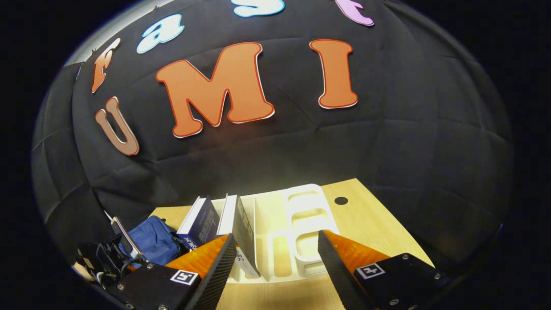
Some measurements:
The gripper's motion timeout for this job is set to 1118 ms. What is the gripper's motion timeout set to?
1118 ms
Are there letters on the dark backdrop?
Yes, there are colourful letters on it.
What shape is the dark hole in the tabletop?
Round
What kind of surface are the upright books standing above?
A light wood-coloured tabletop
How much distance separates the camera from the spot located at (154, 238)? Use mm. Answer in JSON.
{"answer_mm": 365}
